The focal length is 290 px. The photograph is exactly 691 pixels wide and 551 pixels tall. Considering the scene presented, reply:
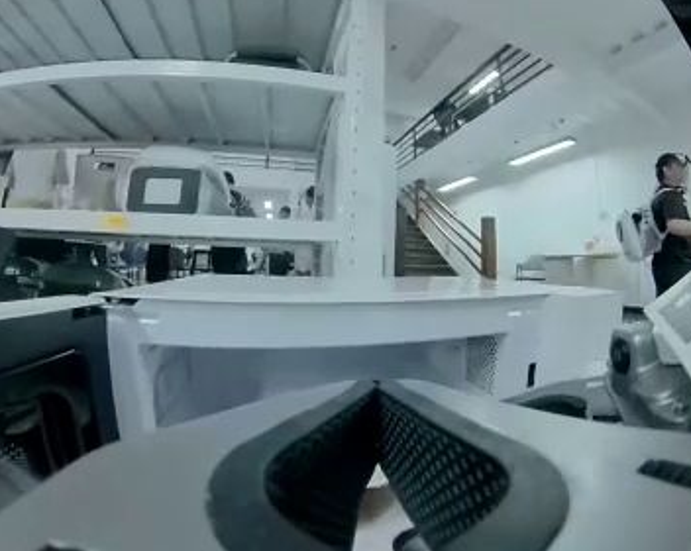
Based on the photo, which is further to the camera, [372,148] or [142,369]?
[372,148]

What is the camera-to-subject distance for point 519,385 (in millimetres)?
231

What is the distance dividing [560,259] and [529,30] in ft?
9.365

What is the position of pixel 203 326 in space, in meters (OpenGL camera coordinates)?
(-0.090, -0.033, -0.181)

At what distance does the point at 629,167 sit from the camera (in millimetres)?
2486

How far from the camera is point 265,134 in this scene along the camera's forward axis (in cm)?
108.4

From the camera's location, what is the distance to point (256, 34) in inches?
38.06

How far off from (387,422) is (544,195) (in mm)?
4776

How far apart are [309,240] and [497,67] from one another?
14.150 feet

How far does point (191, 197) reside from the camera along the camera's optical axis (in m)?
0.797

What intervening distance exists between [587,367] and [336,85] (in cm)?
82.5

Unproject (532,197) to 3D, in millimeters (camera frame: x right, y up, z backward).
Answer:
(2856, 1154, -3882)

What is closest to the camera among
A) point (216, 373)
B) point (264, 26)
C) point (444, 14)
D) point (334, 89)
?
point (216, 373)

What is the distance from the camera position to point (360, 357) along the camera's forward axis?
0.473m

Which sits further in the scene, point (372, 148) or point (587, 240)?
point (587, 240)

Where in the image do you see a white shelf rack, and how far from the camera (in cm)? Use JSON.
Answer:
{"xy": [138, 110], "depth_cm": 85.3}

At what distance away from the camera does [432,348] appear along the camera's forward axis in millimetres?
355

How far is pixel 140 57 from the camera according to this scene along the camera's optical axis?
1040mm
